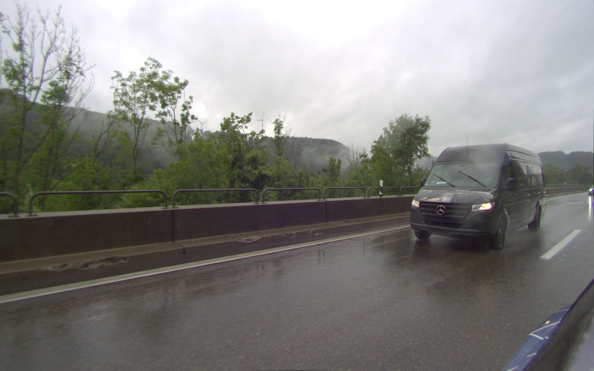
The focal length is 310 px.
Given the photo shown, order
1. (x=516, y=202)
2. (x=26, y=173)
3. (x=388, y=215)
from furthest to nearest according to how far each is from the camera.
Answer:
(x=26, y=173), (x=388, y=215), (x=516, y=202)

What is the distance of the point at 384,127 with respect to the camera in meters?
24.5

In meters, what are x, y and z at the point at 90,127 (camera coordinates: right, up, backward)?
(-9.39, 2.44, -14.25)

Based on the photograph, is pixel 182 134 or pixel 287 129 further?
pixel 287 129

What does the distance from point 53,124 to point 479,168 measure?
18.2 metres

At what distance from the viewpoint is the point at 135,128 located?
18161 mm

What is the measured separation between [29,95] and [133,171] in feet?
17.1

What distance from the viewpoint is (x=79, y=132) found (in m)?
17.2

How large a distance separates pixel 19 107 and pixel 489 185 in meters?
16.7

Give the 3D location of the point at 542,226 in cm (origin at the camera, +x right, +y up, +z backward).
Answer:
(836, -144, -1030)

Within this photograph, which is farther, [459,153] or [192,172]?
[192,172]

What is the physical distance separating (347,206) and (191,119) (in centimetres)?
1397

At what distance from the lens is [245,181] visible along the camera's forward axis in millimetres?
17070

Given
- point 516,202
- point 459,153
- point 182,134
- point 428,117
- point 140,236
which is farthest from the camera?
point 428,117

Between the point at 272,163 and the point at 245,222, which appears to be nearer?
the point at 245,222

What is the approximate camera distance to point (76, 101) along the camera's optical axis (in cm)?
1549

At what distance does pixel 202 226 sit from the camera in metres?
7.23

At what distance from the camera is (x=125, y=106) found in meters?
17.0

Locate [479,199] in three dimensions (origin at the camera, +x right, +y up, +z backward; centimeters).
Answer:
(418, -37, -686)

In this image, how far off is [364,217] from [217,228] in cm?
591

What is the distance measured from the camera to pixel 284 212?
8889 mm

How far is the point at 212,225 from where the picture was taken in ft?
24.4

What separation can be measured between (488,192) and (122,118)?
1733 centimetres
